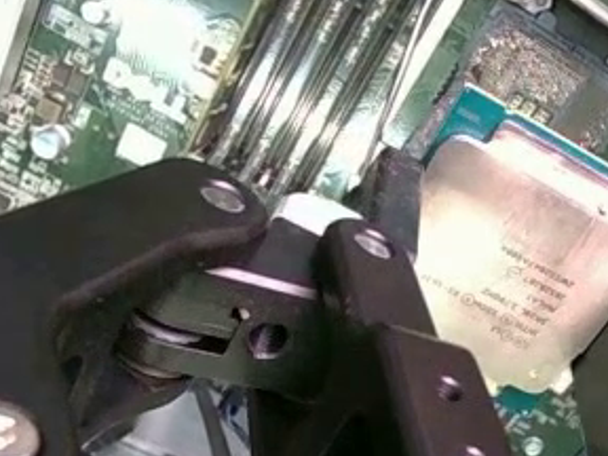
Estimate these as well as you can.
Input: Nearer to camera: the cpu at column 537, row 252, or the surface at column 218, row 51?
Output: The cpu at column 537, row 252 is in front.
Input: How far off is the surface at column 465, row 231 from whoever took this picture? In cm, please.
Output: Approximately 14.7 cm.
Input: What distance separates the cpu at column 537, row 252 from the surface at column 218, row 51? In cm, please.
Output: Around 14.3 cm, point to point.
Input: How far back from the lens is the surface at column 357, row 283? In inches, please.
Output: Roughly 4.1 in from the viewpoint.
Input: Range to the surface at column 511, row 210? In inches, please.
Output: Depth: 5.7 in.
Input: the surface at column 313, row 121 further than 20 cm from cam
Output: Yes.
